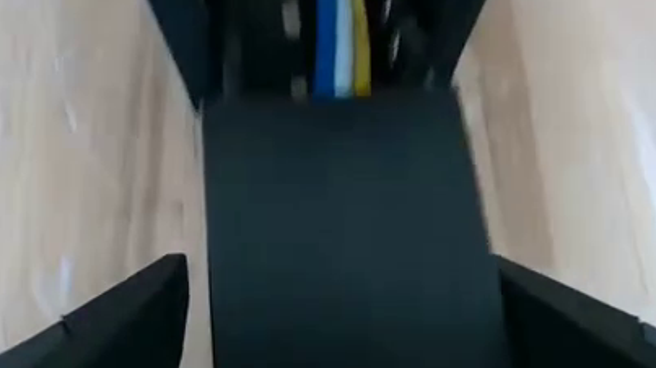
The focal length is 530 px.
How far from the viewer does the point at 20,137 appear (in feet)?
0.52

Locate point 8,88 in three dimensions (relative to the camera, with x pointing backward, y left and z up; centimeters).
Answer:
(-16.4, 10.3, 3.1)

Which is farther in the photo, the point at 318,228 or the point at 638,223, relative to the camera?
the point at 638,223

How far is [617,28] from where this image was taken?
19.3 cm

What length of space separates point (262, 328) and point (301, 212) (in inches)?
0.90

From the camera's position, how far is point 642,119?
18.1cm

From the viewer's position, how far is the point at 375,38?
0.403ft

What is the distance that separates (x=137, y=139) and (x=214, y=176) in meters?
0.07

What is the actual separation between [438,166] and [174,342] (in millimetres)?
60

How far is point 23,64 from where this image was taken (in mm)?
167

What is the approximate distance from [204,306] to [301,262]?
5.9cm

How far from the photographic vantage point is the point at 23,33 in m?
0.17

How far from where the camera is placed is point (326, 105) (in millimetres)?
110

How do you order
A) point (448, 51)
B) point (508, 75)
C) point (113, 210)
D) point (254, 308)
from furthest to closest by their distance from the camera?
point (508, 75) → point (113, 210) → point (448, 51) → point (254, 308)

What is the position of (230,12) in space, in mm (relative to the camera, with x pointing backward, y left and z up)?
(-113, 21, 37)

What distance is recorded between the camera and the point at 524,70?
7.20 inches

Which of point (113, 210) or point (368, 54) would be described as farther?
point (113, 210)

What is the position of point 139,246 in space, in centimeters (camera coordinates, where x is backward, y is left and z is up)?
(-15.0, 5.5, -1.8)

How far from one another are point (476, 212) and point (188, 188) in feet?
0.29

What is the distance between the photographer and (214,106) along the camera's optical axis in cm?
11.0

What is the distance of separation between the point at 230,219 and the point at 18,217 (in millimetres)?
88

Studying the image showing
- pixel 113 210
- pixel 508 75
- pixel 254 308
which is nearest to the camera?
pixel 254 308
